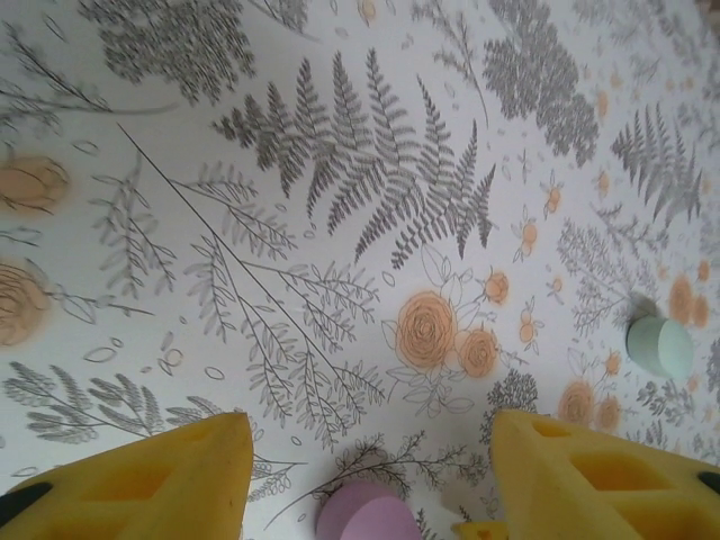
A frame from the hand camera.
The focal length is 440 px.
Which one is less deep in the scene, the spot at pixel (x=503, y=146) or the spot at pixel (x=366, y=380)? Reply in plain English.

Of the spot at pixel (x=503, y=146) and the spot at pixel (x=366, y=380), nearest the camera position is the spot at pixel (x=366, y=380).

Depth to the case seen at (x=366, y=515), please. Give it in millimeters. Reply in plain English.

From the viewpoint of this photo, the case seen at (x=366, y=515) is 180 mm away.

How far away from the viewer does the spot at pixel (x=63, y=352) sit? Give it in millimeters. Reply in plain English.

Along the camera's viewing axis, the spot at pixel (x=63, y=352) is 143 mm out.

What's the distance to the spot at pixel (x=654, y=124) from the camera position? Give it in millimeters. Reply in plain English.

The spot at pixel (x=654, y=124) lies at roughly 360 mm from the camera.

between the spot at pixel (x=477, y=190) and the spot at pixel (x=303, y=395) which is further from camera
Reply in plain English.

Seen from the camera, of the spot at pixel (x=477, y=190) and the spot at pixel (x=303, y=395) the further one is the spot at pixel (x=477, y=190).

